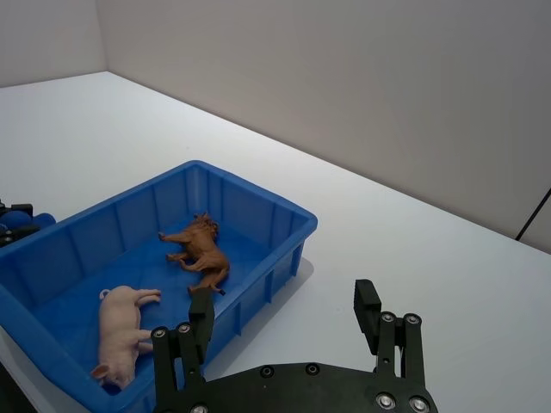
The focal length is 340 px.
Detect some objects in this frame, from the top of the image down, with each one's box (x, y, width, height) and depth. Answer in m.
1. blue plastic bin: [0, 161, 317, 252]; 0.310 m
2. brown toy lion: [158, 213, 72, 82]; 0.356 m
3. pink toy pig: [91, 286, 70, 103]; 0.267 m

